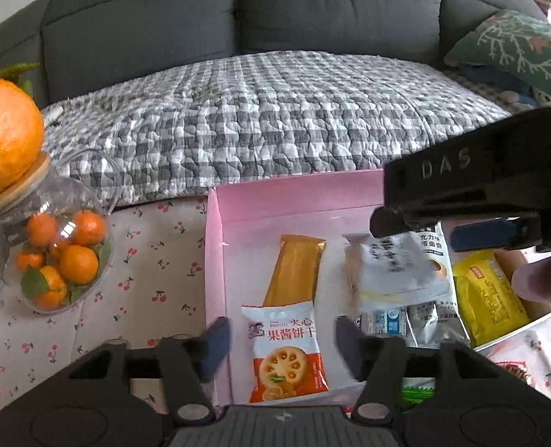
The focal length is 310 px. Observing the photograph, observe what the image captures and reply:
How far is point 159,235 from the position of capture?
298mm

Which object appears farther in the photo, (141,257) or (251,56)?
(251,56)

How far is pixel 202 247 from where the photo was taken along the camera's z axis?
284 mm

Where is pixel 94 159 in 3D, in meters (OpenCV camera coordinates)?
(-0.213, -0.080, 0.311)

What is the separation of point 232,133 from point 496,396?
32.3 centimetres

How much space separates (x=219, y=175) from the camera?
0.31m

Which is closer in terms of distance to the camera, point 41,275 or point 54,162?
point 41,275

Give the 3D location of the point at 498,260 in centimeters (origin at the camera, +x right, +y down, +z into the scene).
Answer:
(19.7, 2.8, 21.5)

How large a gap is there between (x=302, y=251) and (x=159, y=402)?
0.16 m

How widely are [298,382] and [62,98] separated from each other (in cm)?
89.5

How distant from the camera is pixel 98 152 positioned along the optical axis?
0.31 metres

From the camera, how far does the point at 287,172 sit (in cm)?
31.4

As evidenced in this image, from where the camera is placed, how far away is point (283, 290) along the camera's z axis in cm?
22.1

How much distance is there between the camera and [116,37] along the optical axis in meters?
0.61

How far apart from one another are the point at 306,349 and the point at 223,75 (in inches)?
19.61

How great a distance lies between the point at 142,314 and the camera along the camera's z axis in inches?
9.08

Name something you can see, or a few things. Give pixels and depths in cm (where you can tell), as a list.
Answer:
- orange biscuit pack [285, 358]: 17.8 cm
- white pack [396, 272]
- yellow pack [490, 296]: 18.7 cm
- pink box [214, 235]
- gold bar [293, 268]: 23.7 cm

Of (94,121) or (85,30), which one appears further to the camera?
(85,30)
